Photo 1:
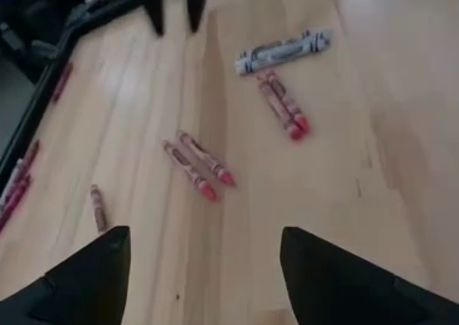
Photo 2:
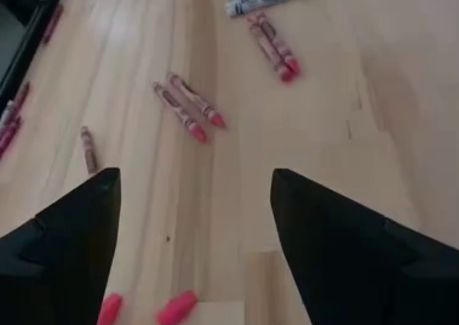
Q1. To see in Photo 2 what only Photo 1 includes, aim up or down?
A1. up

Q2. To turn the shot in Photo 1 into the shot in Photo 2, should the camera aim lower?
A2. yes

